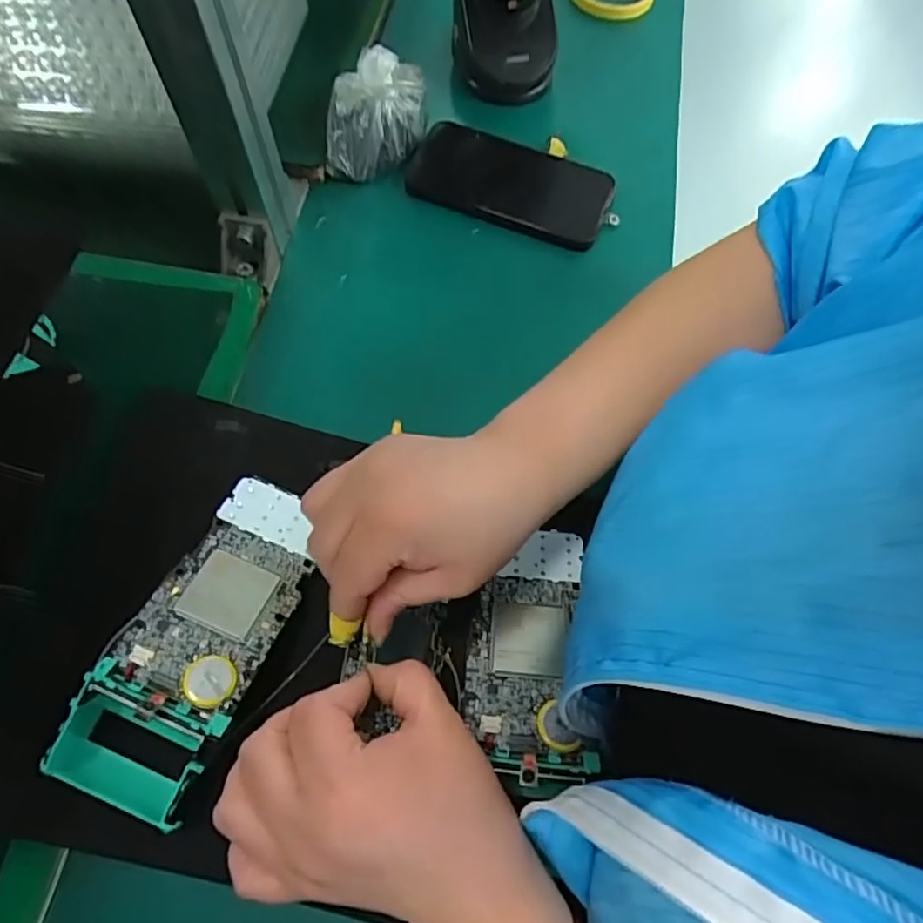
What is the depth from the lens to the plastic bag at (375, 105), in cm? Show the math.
Edge pixels: (375, 44), (375, 178)
Actual size across the line of sight ≈ 10.6 cm
Size in the image = 178 - 44 = 134 px
Focal length ≈ 620 px
Distance = focal length × actual size / size in the image = 620 × 10.6 / 134 = 49.0 cm
